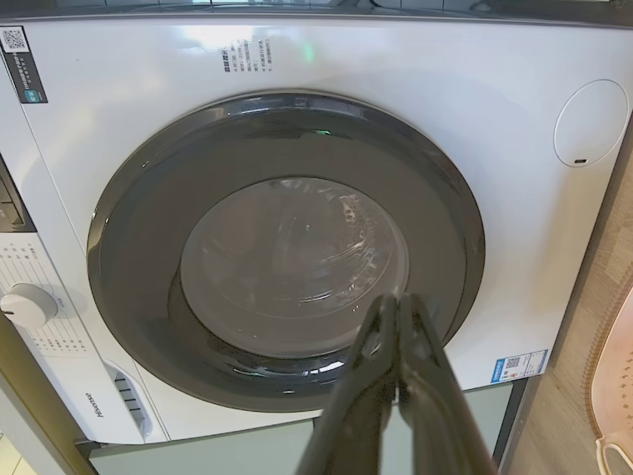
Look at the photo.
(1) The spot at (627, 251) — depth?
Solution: 539 mm
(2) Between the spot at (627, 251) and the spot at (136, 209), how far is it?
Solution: 656 mm
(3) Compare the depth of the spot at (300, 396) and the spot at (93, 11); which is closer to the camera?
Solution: The spot at (93, 11)
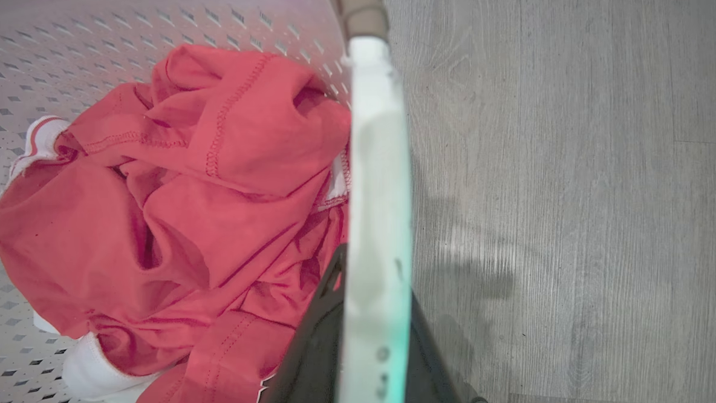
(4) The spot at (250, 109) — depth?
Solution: 119 mm
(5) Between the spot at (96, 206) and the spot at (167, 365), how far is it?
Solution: 95 mm
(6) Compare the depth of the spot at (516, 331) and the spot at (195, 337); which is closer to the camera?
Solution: The spot at (195, 337)
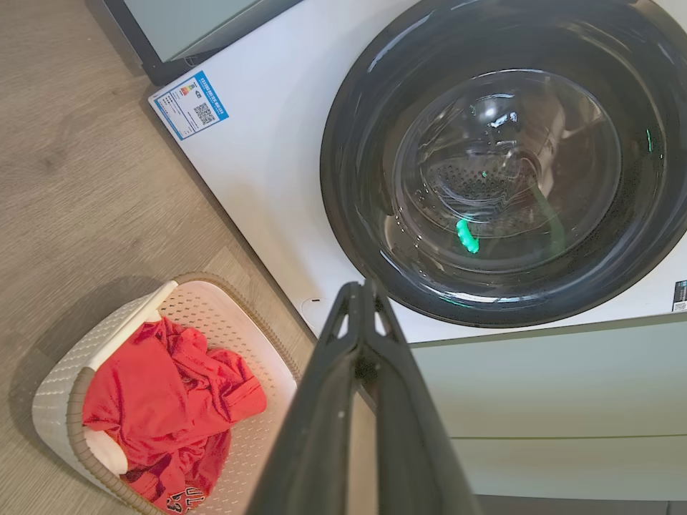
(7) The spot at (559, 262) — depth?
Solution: 491 mm
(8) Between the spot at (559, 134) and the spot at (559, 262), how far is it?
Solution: 187 mm
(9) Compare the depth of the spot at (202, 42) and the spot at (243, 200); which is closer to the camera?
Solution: The spot at (202, 42)
